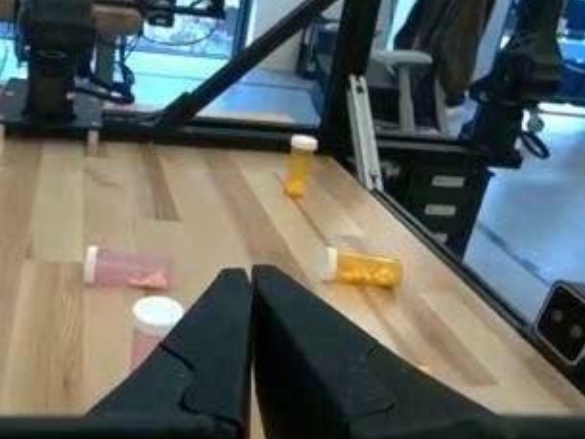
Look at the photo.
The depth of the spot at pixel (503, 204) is 11 ft.
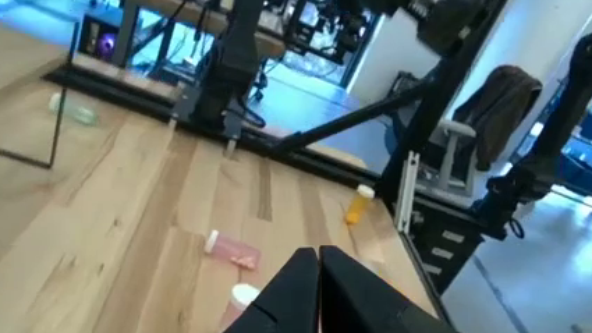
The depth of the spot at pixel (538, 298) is 9 ft.
